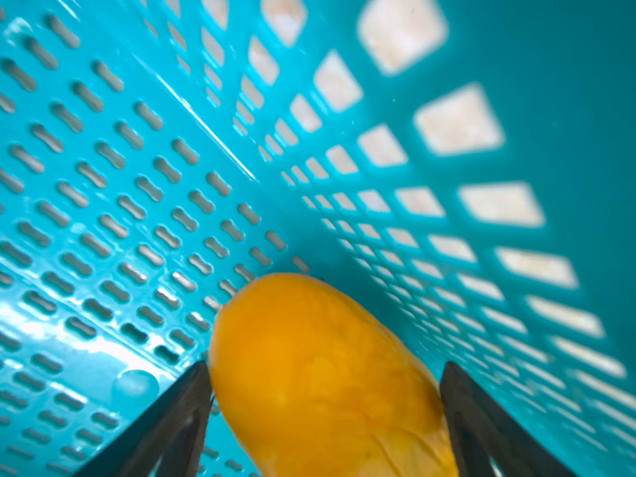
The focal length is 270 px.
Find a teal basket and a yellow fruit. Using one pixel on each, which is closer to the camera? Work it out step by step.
Teal basket: at (245, 173), depth ≈ 10.5 cm
Yellow fruit: at (329, 401), depth ≈ 7.6 cm
Comparison: 7.6 < 10.5
Closer: yellow fruit
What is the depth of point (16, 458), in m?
0.119
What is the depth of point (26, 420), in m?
0.115
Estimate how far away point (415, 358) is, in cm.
9.3
